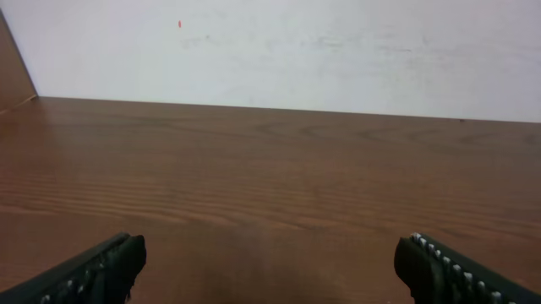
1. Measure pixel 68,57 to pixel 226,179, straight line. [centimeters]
47.6 centimeters
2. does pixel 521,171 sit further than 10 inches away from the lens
yes
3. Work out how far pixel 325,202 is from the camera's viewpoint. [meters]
0.362 meters
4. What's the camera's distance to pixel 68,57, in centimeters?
57.8 centimeters
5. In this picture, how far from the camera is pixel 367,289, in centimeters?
26.0 centimeters
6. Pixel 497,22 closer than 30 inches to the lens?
yes
